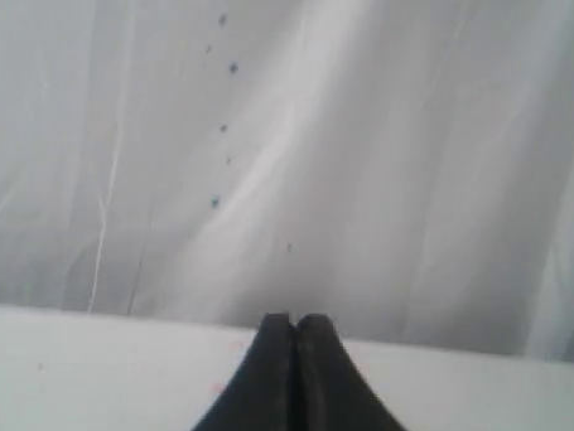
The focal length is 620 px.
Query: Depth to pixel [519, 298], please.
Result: 37.9 inches
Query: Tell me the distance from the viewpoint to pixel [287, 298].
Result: 34.1 inches
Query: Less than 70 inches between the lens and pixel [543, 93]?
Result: yes
